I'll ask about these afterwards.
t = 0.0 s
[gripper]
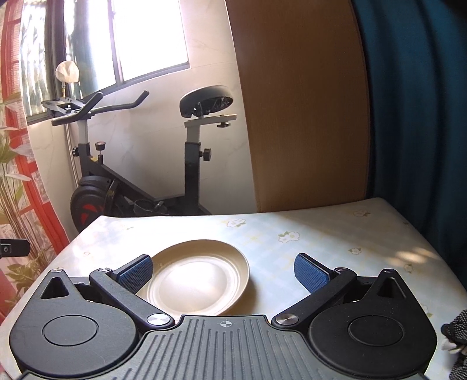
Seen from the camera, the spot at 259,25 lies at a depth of 35cm.
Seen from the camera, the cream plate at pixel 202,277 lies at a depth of 35cm.
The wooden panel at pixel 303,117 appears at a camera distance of 44cm.
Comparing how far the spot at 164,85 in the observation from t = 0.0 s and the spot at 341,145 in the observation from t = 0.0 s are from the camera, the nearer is the spot at 341,145 in the observation from t = 0.0 s.
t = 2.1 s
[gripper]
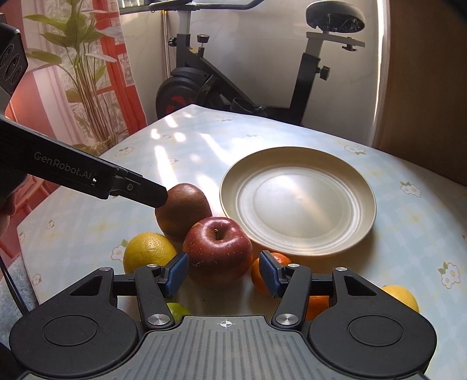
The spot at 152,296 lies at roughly 7cm from the camera.
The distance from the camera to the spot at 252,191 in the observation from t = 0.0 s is 118cm.
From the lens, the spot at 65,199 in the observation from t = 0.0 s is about 113cm away.
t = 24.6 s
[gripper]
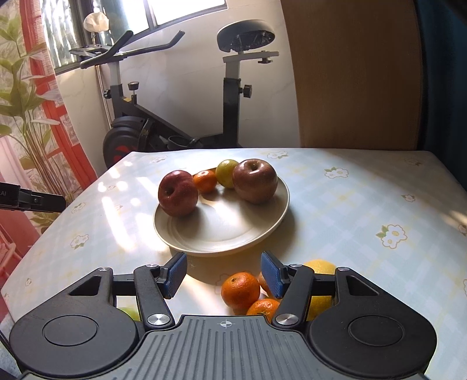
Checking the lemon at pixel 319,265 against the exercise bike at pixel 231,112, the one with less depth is the lemon.
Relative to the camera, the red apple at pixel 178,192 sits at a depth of 30cm.
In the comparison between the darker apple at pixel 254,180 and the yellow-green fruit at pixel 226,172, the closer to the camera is the darker apple.
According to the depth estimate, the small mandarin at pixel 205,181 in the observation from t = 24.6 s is 35cm from the camera.
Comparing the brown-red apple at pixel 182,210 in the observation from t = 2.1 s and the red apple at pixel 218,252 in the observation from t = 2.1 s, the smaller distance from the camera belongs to the red apple.
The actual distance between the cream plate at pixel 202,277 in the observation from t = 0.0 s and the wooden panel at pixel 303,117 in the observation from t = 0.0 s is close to 39cm.
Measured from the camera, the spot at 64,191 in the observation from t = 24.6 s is 72cm away.
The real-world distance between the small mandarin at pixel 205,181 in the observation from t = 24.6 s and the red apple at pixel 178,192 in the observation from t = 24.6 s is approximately 7cm.
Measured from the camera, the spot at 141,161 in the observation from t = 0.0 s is 118cm away.
